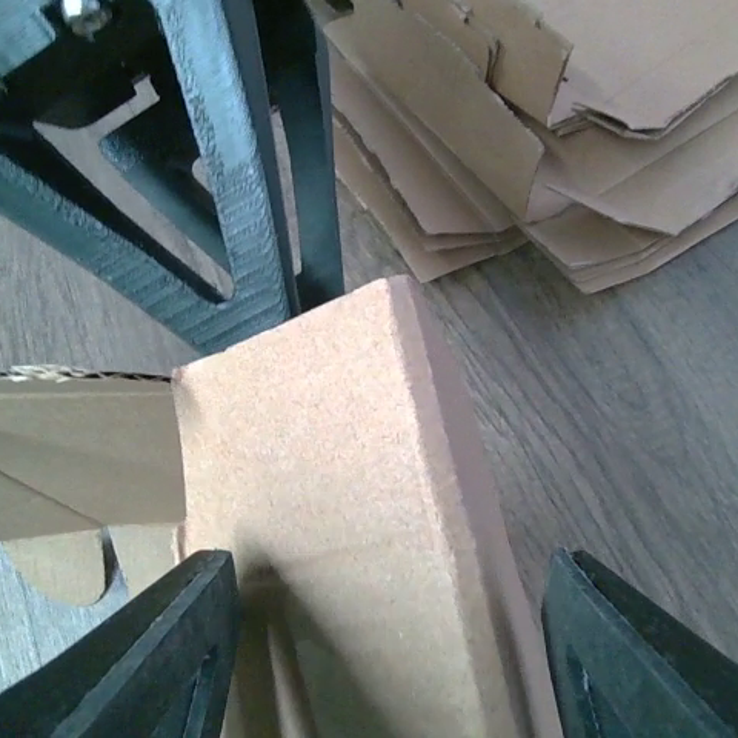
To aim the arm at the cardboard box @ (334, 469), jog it 0.009 meters left and 0.018 meters up.
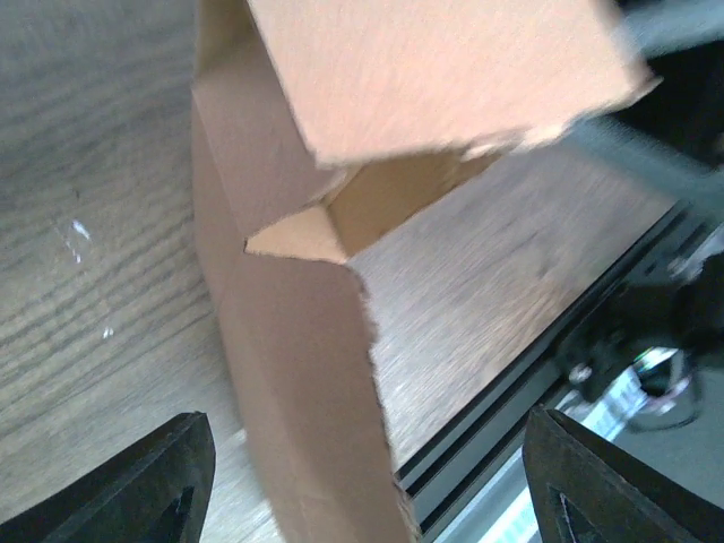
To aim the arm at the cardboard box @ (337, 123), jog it 0.005 meters left and 0.064 meters up.
